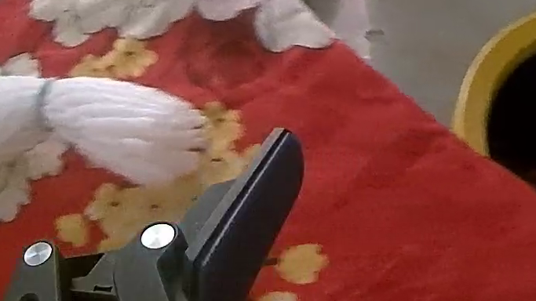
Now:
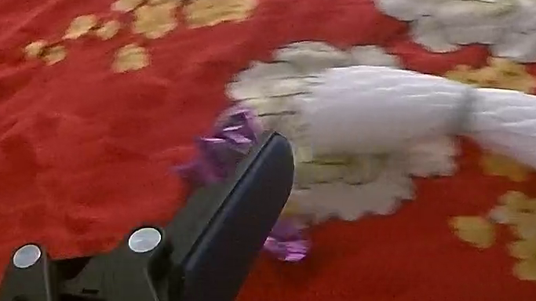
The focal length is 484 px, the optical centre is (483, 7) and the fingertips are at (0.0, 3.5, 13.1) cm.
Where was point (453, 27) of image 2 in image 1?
[86, 16]
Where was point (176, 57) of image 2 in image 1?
out of view
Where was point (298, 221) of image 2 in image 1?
out of view
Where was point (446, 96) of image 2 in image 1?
[24, 95]
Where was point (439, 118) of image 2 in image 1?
[19, 120]
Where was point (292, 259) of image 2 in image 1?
out of view
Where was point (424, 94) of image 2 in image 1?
[10, 95]
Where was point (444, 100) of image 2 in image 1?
[21, 101]
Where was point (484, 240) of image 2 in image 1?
[79, 239]
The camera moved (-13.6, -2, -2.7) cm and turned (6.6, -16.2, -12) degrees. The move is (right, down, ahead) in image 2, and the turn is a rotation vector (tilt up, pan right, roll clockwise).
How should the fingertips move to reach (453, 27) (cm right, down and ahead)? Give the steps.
In image 1: (86, 16)
Lens distortion: too large to triangulate
Depth by eye ≈ 28.0 cm
Right of the camera = (x − centre x) × depth / focal length = (453 − 483) × 28.0 / 484 = -1.7 cm
Down from the camera = (y − centre y) × depth / focal length = (27 − 7) × 28.0 / 484 = 1.2 cm
Offset = (right, down, depth) − fingertips = (-1.7, 1.2, 28.0) − (0.0, 3.5, 13.1) = (-1.7, -2.3, 14.9) cm
If I closed now, would that point be between the fingertips? no
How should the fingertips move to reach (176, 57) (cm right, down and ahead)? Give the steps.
In image 1: out of view, so can't triangulate
Depth by eye ≈ 22.0 cm
Right of the camera ≈ -16.4 cm
Down from the camera ≈ 2.7 cm
Offset = (right, down, depth) − fingertips = (-16.4, 2.7, 22.0) − (0.0, 3.5, 13.1) = (-16.4, -0.8, 8.9) cm
If I closed now, would that point be between the fingertips? no
